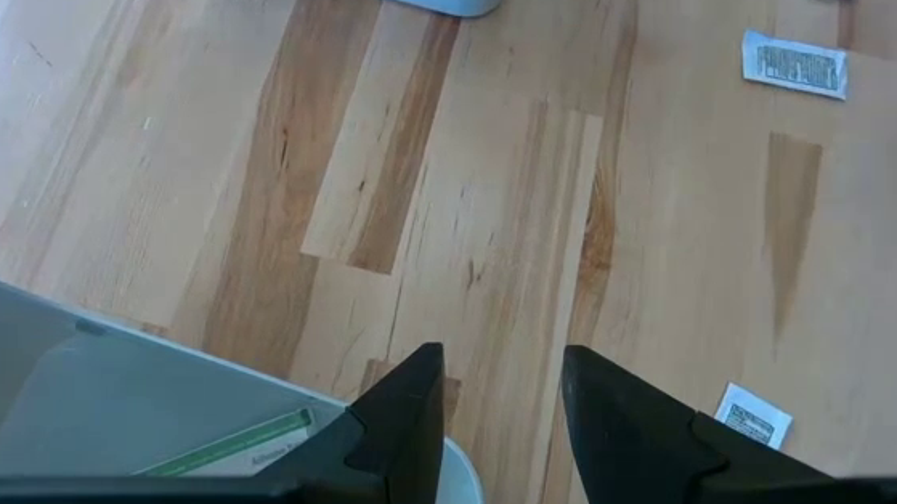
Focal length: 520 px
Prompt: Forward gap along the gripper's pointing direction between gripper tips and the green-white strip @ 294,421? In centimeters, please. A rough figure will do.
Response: 9 cm along the approach axis.

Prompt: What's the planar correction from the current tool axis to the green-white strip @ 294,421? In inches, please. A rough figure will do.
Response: You'd move 3 in to the left and 3 in down.

